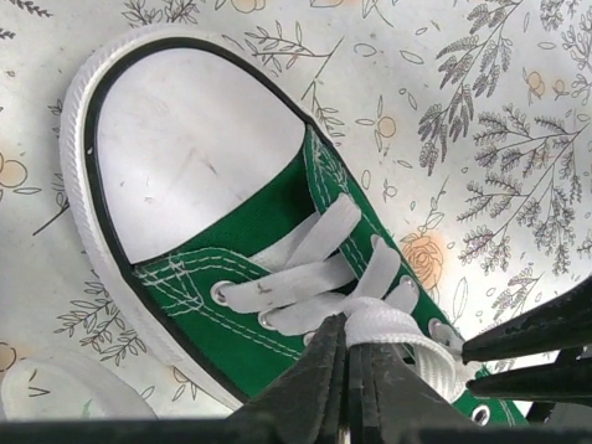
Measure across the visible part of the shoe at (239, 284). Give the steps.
Physical size ≈ 8.6 cm
Endpoints: (150, 347), (365, 197)
Size in the image = sqrt((365 - 150)^2 + (347 - 197)^2) = 262 px
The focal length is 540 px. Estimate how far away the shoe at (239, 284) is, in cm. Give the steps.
Depth = focal length * physical size / size in the image = 540 * 8.6 / 262 = 17.7 cm
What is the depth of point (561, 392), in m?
0.125
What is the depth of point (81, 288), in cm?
17.9
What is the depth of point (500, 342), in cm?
14.1
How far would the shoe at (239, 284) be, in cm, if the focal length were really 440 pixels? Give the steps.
Depth = focal length * physical size / size in the image = 440 * 8.6 / 262 = 14.4 cm
